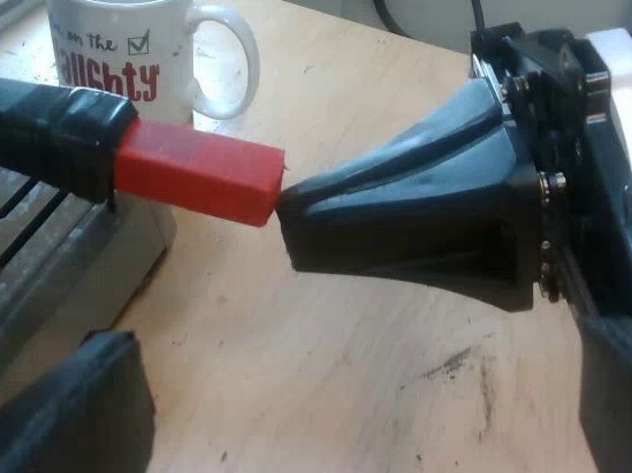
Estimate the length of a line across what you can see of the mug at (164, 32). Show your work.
Actual size: about 11.2 cm
Edge pixels: (51, 32), (252, 32)
Apparent size = 252 - 51 = 201 px
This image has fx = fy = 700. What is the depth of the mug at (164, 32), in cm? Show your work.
Depth = focal length * actual size / apparent size = 700 * 11.2 / 201 = 39.0 cm
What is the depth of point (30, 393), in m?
0.10
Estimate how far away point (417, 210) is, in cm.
18.9
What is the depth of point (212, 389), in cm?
32.0
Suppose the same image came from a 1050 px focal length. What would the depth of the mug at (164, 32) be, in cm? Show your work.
Depth = focal length * actual size / apparent size = 1050 * 11.2 / 201 = 58.5 cm
